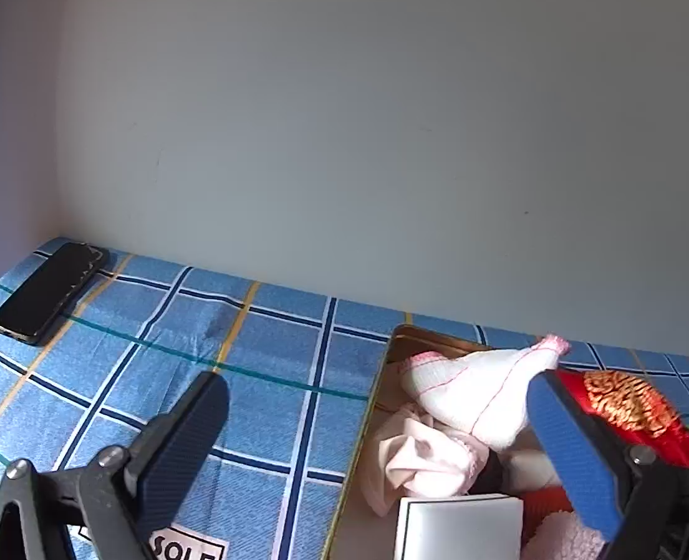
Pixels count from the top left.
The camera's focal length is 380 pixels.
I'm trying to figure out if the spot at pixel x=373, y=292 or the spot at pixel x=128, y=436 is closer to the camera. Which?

The spot at pixel x=128, y=436, I think.

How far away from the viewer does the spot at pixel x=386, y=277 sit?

Roughly 0.366 metres from the viewpoint.

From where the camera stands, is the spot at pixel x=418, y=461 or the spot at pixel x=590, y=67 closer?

The spot at pixel x=418, y=461, I think.

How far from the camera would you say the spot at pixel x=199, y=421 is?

The depth is 0.090 metres.

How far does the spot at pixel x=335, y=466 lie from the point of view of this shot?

Somewhere near 0.226 metres.

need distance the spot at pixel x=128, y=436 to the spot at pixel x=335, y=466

Roughly 0.139 metres.

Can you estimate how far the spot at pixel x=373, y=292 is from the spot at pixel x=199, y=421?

Straight line: 0.295 metres.

